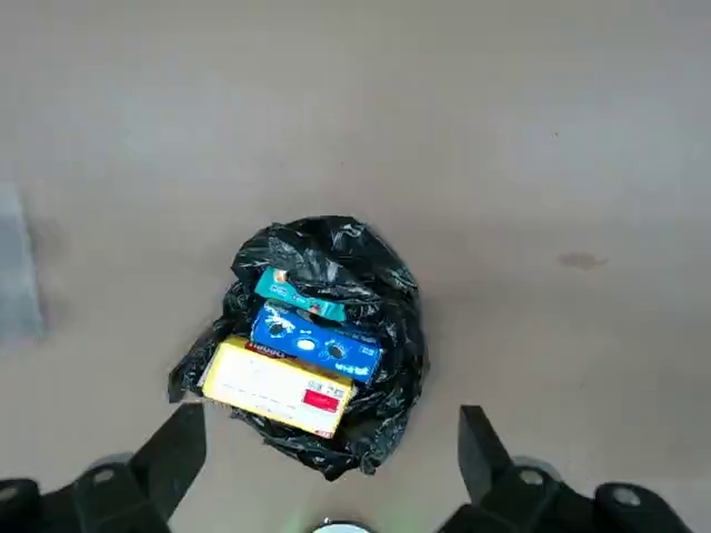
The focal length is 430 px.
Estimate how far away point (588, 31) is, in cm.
57.6
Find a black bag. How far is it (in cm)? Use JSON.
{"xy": [391, 360], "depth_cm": 63.7}
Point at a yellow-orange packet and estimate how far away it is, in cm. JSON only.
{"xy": [279, 386], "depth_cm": 62.9}
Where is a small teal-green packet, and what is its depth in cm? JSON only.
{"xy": [294, 295], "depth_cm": 56.1}
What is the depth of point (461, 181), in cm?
61.2
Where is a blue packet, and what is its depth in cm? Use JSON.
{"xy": [317, 343], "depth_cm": 59.1}
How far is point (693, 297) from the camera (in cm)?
66.0
